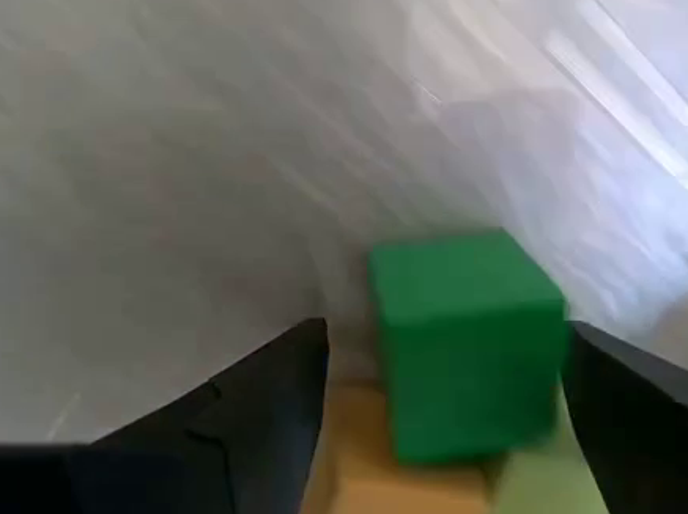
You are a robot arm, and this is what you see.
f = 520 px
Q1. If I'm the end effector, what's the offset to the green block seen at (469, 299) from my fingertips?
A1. 0.1 in to the right / 0.8 in up / 0.8 in back

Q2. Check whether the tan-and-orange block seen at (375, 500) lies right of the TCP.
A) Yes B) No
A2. B

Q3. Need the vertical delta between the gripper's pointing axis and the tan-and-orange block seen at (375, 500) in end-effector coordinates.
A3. 0.7 in down

